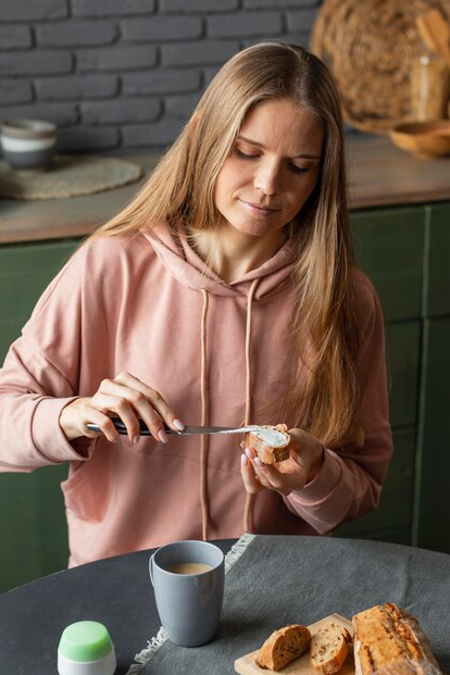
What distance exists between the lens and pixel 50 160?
2.44 metres

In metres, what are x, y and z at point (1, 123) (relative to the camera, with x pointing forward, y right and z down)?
(2.52, -0.55, -0.53)

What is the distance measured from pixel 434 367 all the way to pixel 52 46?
1239mm

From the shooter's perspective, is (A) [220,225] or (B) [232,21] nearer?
(A) [220,225]

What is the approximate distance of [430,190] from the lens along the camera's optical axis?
2354 millimetres

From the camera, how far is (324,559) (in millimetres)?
1341

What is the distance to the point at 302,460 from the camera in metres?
1.36

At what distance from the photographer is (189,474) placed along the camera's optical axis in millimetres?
1599

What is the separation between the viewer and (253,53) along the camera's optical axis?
1.45 metres

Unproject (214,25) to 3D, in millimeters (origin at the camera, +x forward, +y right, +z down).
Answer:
(2683, -27, -820)

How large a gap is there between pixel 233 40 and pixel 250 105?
1.39m

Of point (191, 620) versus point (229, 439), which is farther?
point (229, 439)

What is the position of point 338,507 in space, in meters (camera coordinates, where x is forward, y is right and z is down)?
(1.48, 0.16, 0.25)

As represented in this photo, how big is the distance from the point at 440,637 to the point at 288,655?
0.19 metres

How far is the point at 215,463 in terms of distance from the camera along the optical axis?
5.24ft

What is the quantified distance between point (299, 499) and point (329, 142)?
0.51m

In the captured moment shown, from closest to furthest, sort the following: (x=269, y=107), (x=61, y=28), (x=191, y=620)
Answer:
(x=191, y=620)
(x=269, y=107)
(x=61, y=28)

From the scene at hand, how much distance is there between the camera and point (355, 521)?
256cm

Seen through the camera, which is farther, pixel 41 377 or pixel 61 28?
pixel 61 28

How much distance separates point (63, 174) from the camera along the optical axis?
242 centimetres

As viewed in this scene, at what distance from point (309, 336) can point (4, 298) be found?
0.78 meters

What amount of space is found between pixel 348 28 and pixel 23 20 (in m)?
0.87

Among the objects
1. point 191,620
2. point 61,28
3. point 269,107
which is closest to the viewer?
point 191,620
